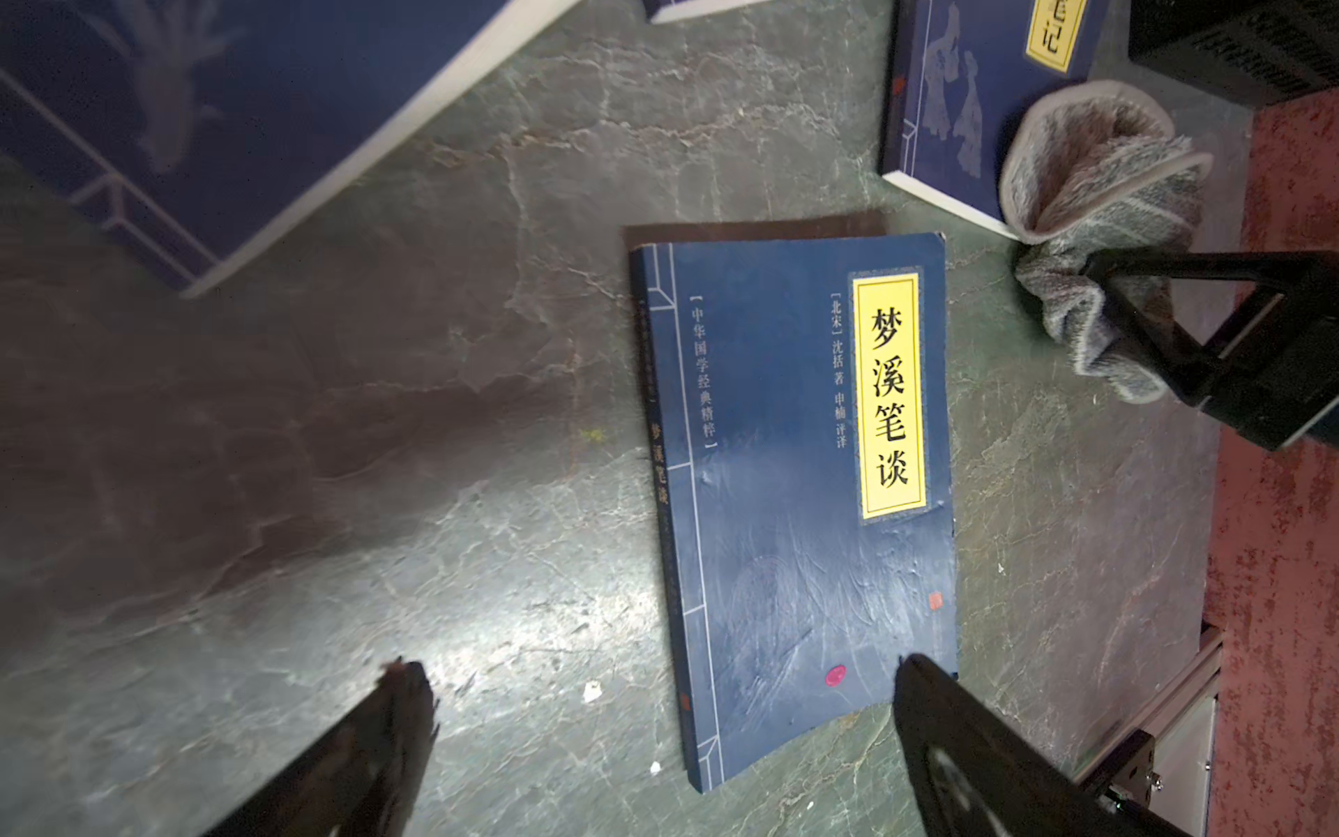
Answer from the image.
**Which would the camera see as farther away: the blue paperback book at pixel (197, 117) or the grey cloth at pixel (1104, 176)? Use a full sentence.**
Of the blue paperback book at pixel (197, 117) and the grey cloth at pixel (1104, 176), the more remote from the camera is the grey cloth.

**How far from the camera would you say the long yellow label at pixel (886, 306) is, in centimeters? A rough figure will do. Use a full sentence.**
The long yellow label at pixel (886, 306) sits 19 centimeters from the camera.

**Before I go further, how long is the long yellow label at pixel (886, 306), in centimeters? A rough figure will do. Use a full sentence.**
The true length of the long yellow label at pixel (886, 306), not its pixel size, is 9 centimeters.

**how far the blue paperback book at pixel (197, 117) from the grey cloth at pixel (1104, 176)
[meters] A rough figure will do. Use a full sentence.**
The vector from the blue paperback book at pixel (197, 117) to the grey cloth at pixel (1104, 176) has a length of 0.33 meters.

